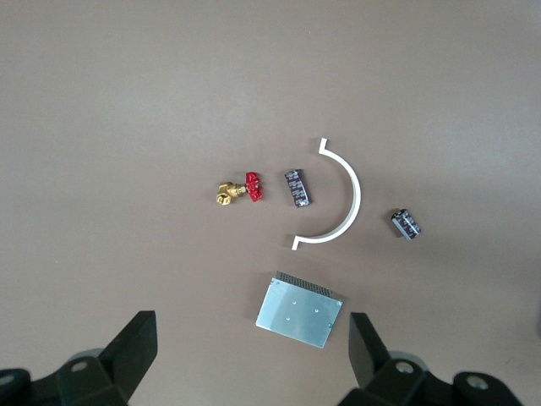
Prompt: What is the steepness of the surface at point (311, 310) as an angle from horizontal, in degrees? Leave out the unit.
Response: 1

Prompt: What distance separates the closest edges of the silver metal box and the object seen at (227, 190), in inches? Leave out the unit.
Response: 5.9

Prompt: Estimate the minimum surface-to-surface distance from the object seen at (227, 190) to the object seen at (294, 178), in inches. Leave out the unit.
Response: 2.7

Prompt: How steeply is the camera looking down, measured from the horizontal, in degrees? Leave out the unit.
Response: 80

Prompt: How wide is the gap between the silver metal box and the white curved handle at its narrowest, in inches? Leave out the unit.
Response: 2.2

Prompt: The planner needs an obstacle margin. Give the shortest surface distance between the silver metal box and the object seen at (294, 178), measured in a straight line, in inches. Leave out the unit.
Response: 4.9

